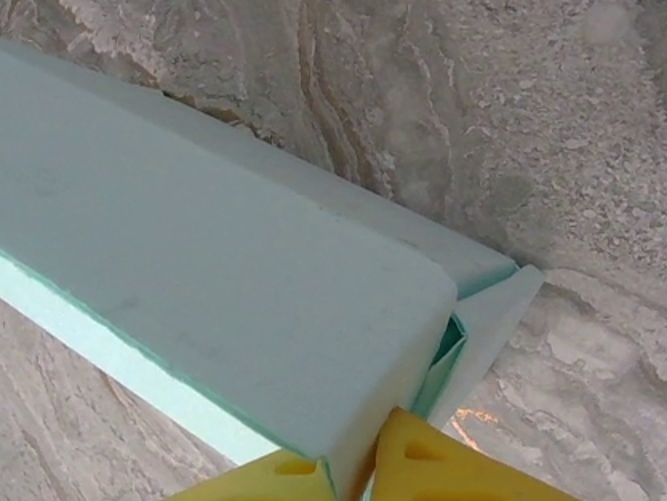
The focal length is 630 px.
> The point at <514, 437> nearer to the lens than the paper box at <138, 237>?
Nope
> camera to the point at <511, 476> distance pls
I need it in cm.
7.5 cm
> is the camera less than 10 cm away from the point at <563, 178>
Nope
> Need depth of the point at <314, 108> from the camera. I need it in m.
0.212 m
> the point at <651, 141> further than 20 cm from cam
Nope
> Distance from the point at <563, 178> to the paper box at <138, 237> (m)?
0.124 m
